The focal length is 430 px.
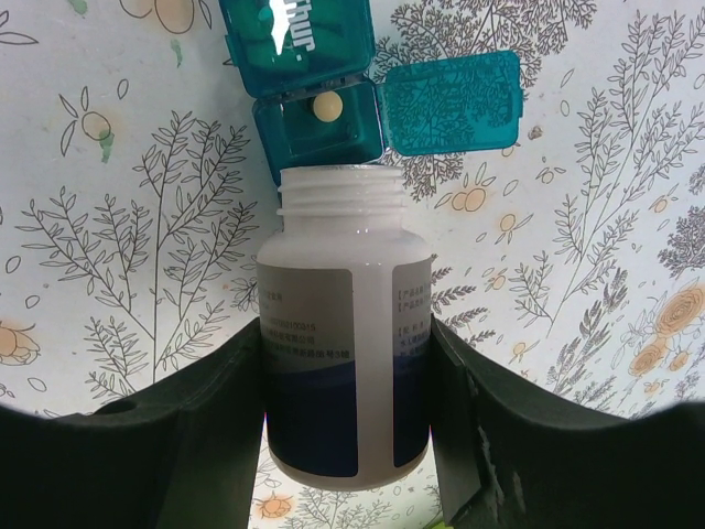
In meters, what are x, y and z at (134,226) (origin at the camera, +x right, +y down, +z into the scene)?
(-0.077, -0.015, 0.152)

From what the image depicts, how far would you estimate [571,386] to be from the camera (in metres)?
0.290

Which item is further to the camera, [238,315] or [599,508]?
[238,315]

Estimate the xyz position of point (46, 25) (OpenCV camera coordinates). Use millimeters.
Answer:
(-84, -67, 118)

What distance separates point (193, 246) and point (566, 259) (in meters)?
0.184

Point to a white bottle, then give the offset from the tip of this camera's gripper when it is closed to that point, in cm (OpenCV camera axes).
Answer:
(342, 254), offset (-0.1, -2.3, -4.6)

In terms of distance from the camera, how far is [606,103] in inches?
7.32

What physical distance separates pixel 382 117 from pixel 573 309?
0.585ft

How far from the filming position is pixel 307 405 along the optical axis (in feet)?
0.363

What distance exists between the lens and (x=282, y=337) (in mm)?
111

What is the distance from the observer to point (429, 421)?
128mm

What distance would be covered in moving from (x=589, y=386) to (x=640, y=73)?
0.671 ft

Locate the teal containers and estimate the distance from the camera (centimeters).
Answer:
(297, 44), 11.8 centimeters

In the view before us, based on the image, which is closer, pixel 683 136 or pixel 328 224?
pixel 328 224

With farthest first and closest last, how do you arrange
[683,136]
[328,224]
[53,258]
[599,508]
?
[683,136] > [53,258] > [328,224] > [599,508]

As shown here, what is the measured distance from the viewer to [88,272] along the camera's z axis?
155mm

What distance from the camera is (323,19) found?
116 millimetres

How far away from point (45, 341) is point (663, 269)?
319mm

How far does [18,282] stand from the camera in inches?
5.87
